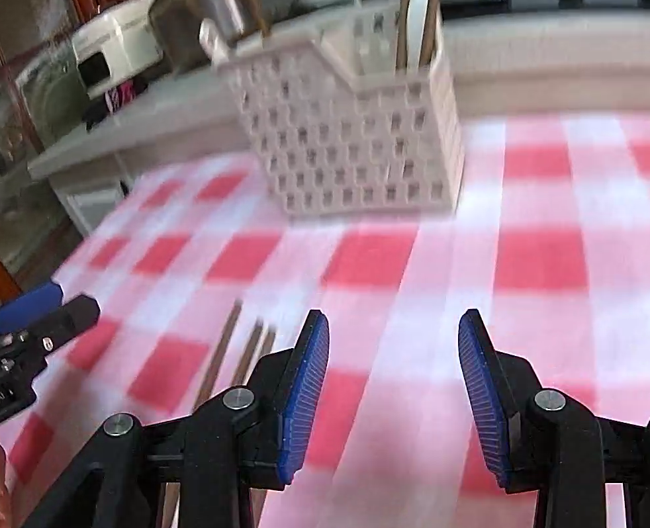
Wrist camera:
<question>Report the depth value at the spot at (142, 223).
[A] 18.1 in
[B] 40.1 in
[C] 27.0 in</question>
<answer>A</answer>
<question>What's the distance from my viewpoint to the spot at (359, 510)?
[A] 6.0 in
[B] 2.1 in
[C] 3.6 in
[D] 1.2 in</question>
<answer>A</answer>
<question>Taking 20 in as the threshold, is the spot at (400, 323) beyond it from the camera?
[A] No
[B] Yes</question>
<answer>A</answer>
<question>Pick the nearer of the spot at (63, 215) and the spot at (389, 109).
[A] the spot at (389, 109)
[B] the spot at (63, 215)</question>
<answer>A</answer>
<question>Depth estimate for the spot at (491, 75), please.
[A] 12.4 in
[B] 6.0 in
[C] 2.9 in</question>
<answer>A</answer>
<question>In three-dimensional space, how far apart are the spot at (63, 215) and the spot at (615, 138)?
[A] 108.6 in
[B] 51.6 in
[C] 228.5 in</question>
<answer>B</answer>
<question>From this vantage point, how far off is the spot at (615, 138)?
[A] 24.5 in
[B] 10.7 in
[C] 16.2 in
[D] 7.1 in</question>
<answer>B</answer>
